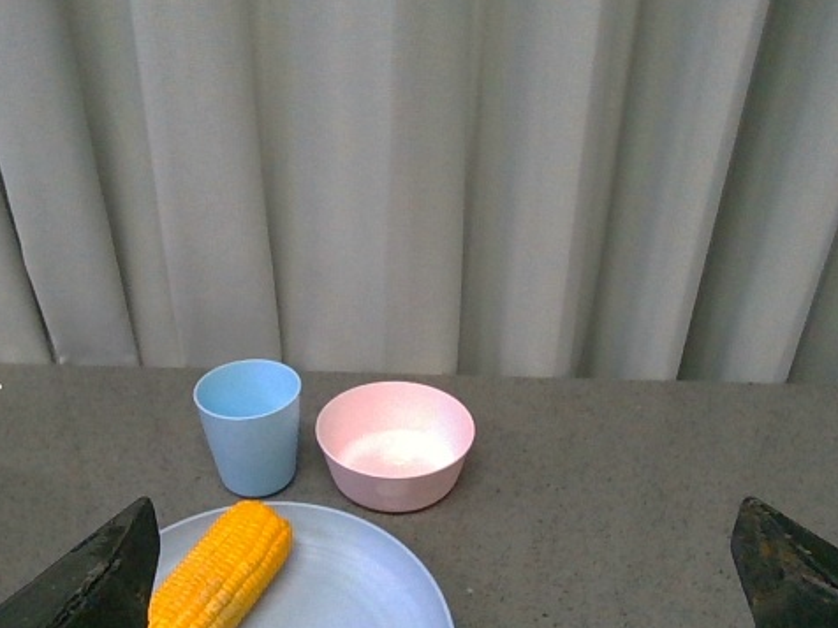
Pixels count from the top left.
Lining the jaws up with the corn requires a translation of 99 mm left and 235 mm down.
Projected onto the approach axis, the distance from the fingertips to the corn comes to 193 mm.
